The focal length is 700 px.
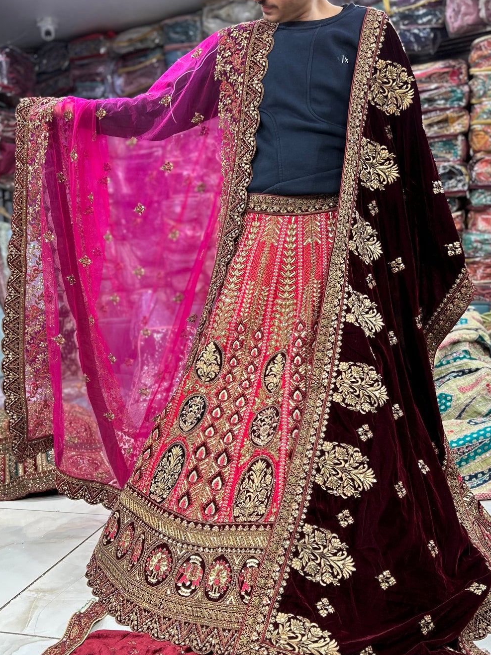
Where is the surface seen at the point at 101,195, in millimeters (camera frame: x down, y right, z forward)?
(-365, -403, 1986)

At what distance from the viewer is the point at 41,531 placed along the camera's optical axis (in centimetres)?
214

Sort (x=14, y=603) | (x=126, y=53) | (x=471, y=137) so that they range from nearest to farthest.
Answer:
(x=14, y=603)
(x=471, y=137)
(x=126, y=53)

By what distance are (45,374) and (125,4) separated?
424cm

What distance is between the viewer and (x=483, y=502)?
8.15 feet

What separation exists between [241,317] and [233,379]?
143mm

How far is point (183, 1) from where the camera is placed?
5.39m

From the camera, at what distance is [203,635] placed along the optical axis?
4.36 ft

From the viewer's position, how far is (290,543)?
1336 millimetres

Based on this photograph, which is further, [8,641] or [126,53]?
[126,53]

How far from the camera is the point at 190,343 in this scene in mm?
1929

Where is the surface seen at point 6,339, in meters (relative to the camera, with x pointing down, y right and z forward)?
(0.03, -0.66, 1.93)

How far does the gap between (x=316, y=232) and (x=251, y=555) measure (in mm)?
713

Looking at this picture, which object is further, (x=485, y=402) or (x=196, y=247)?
(x=485, y=402)

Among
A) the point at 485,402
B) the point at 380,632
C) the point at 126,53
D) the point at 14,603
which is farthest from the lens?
the point at 126,53

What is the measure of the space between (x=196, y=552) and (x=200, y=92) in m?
1.09

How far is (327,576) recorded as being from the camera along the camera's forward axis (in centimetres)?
131

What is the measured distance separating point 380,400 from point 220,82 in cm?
83

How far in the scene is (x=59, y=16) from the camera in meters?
5.55

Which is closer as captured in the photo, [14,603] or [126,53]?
[14,603]

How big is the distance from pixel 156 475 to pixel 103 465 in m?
0.40

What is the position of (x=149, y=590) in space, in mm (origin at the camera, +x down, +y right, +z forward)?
(558, -204, 1453)

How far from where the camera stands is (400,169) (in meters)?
1.65
